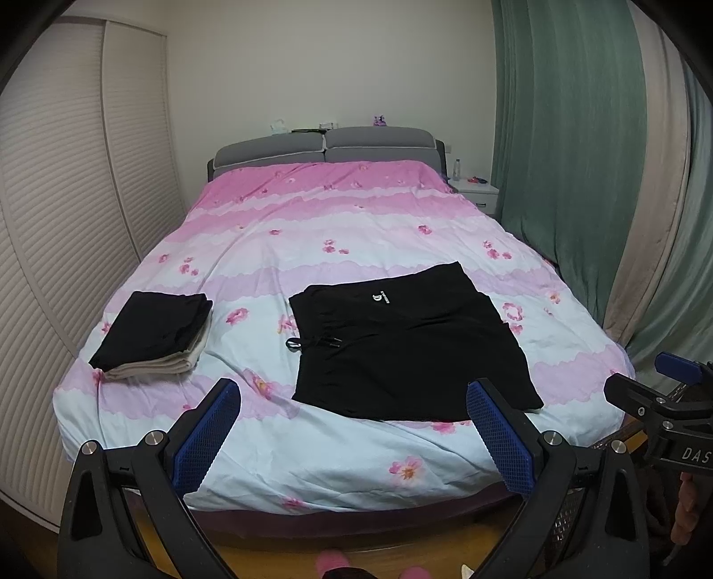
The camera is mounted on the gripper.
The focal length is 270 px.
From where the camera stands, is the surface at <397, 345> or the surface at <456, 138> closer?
the surface at <397, 345>

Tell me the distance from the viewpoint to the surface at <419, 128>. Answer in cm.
198.1 centimetres

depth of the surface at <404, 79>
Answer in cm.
169.6 centimetres

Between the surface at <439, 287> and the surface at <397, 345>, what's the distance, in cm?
25.7 centimetres

